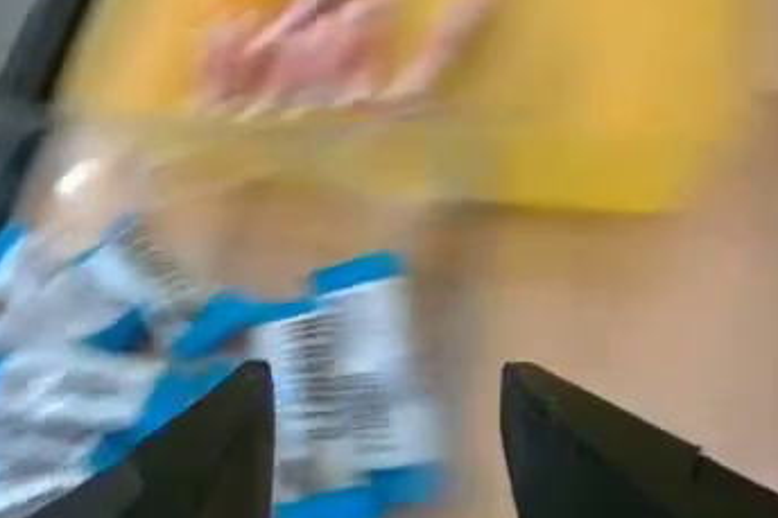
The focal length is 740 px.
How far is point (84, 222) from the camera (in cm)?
35.3
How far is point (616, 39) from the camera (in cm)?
30.1
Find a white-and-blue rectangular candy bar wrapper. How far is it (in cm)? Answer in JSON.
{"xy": [358, 288], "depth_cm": 28.2}
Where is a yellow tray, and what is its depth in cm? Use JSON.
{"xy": [595, 91], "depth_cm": 29.5}
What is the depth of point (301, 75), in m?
0.337
